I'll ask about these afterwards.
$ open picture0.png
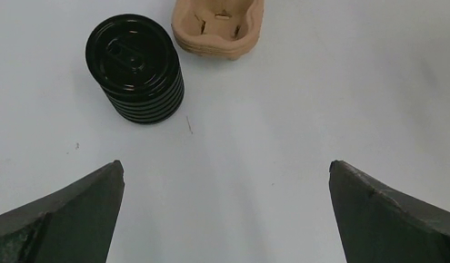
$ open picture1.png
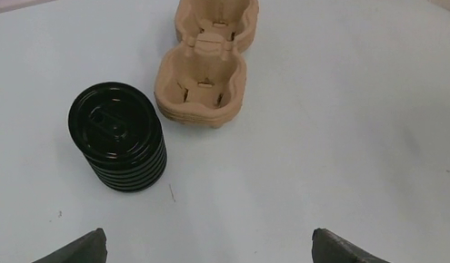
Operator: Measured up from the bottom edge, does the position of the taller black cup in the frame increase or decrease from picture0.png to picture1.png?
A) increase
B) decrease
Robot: B
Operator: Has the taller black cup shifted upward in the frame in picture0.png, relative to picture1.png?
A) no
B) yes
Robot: B
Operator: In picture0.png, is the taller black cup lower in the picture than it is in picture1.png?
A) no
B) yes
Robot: A
